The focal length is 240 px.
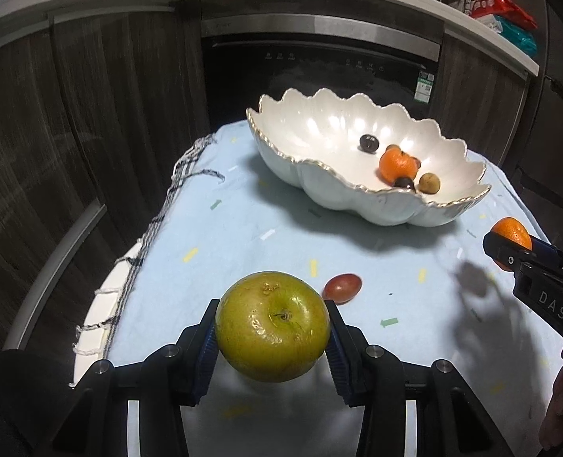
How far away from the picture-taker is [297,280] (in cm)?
9.6

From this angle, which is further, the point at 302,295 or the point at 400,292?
the point at 400,292

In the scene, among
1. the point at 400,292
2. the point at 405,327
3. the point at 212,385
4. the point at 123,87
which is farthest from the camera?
the point at 123,87

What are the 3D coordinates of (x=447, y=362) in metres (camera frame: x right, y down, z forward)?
(0.059, 0.045, 0.060)

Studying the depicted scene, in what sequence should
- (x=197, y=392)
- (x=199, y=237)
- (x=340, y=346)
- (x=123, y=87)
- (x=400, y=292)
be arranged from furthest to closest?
(x=123, y=87) > (x=199, y=237) > (x=400, y=292) > (x=340, y=346) > (x=197, y=392)

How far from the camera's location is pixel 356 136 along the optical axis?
339 mm

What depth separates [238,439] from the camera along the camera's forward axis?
0.093 meters

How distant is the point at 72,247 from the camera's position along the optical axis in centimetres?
26.9

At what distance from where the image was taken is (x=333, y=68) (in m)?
0.479

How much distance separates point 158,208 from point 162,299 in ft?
1.411

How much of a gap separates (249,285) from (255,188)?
176 millimetres

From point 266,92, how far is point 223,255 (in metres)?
0.521

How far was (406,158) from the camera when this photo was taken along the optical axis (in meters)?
0.241

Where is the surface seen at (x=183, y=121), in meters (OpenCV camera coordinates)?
(-0.256, -0.290, 0.562)

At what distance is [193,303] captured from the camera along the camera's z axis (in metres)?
0.153

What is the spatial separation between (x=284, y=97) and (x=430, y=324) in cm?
31.6

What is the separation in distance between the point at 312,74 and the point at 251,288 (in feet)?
1.905

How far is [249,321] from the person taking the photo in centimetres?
7.7

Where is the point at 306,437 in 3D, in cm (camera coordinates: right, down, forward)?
(1.5, 11.4, 9.5)

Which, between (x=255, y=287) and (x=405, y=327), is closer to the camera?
(x=255, y=287)

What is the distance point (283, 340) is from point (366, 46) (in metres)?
0.614

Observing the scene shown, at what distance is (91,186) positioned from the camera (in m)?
0.300
